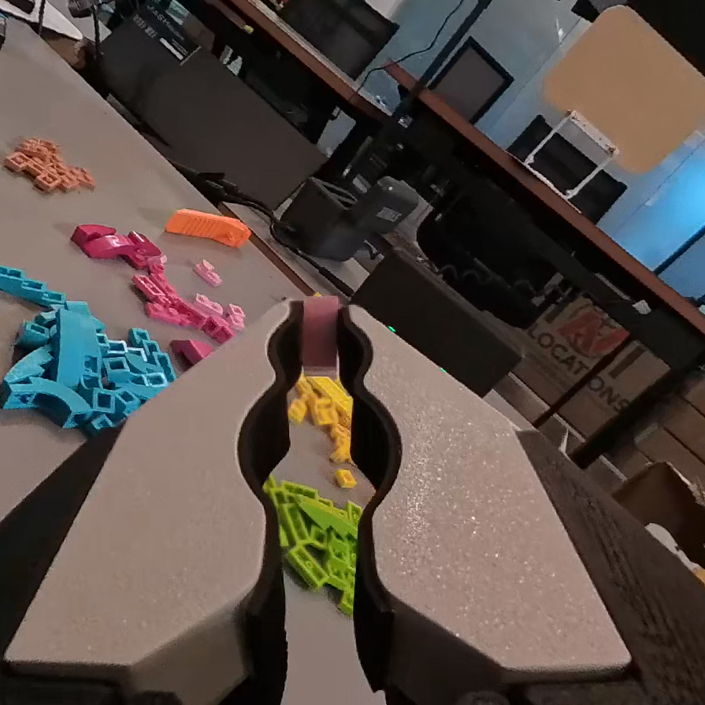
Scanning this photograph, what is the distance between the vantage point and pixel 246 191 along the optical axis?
0.57 meters

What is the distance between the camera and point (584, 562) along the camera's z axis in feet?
0.25

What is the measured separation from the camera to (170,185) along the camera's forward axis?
0.44 meters

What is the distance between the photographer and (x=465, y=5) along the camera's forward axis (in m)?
3.79

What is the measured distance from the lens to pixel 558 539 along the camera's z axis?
0.08m

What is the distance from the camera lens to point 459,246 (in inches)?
94.87

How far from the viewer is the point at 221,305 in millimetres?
349

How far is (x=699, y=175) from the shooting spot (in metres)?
3.50

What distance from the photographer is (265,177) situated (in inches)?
22.52
